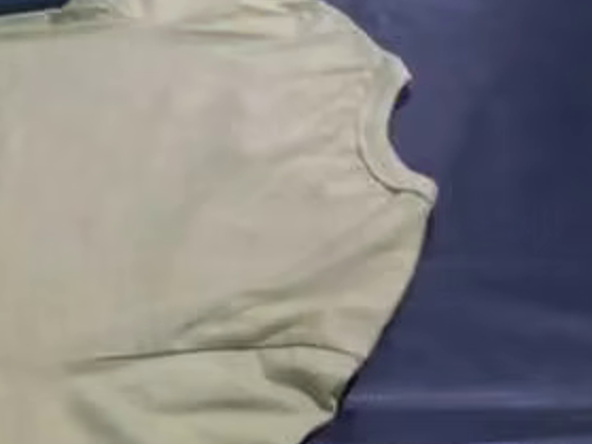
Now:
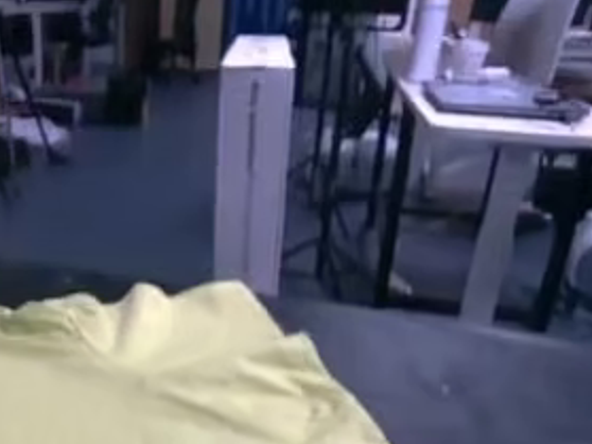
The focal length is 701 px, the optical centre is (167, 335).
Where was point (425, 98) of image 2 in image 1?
out of view
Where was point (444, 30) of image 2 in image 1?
out of view
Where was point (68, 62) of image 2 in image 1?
out of view
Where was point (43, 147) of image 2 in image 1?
out of view
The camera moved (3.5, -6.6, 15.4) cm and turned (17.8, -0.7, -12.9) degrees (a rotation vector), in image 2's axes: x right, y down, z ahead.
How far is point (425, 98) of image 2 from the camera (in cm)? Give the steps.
Match in image 1: out of view, so can't triangulate
Depth ≈ 141.8 cm
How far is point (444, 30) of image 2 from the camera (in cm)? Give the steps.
Match in image 1: out of view, so can't triangulate
Depth ≈ 162.7 cm
